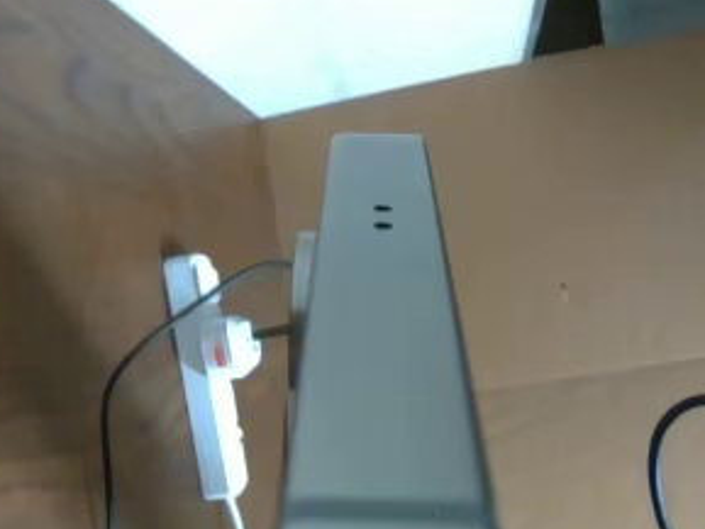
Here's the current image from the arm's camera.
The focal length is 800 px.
distance from camera to pixel (598, 464)	1013 millimetres.
3D dist pixel (572, 262) to pixel (637, 364)	156 millimetres.
depth order pixel (637, 364) vs pixel (128, 415) - farther	Pixel (637, 364).
range pixel (554, 132) to pixel (598, 464)	431 millimetres.
pixel (554, 132) depth estimate	1021 millimetres.
camera-to-pixel (572, 262) distance	1017 millimetres.
pixel (559, 127) distance to camera	1020 millimetres.
pixel (662, 188) depth (from camera)	995 millimetres.
